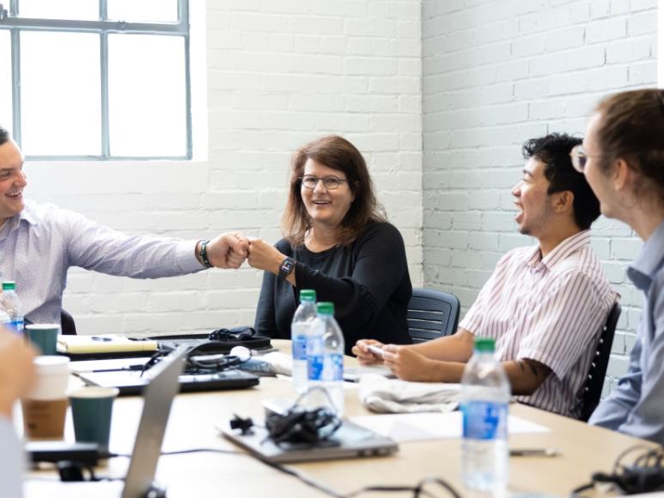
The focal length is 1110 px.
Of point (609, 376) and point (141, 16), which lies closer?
point (609, 376)

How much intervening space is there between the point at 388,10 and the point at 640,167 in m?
3.21

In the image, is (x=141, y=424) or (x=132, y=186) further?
(x=132, y=186)

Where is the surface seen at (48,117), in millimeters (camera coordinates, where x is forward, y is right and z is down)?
(4805, -1236, -573)

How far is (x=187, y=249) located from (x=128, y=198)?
3.38ft

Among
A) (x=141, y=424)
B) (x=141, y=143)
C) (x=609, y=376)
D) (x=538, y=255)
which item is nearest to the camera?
(x=141, y=424)

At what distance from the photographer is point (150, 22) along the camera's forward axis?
4973 millimetres

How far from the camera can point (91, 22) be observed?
4.84 meters

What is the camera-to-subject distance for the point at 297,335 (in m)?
2.54

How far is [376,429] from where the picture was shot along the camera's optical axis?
2021mm

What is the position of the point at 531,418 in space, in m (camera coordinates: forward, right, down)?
(2.13, 0.38, 0.32)

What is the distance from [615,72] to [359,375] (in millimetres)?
1975

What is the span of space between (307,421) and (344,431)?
0.34 feet

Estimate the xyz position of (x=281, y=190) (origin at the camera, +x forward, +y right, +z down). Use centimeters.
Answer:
(503, -23, -27)

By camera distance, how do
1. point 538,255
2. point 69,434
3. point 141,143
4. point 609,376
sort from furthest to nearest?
point 141,143, point 609,376, point 538,255, point 69,434

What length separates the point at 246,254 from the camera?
3.66 meters

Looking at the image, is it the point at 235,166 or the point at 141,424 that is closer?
the point at 141,424

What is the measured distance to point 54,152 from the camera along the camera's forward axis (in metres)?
4.81

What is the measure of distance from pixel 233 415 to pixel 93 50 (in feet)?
10.3

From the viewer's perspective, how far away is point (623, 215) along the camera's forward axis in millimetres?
2296

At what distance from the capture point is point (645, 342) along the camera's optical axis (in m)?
2.17

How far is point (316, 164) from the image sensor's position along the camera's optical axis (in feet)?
12.1

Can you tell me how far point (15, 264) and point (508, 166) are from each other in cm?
212
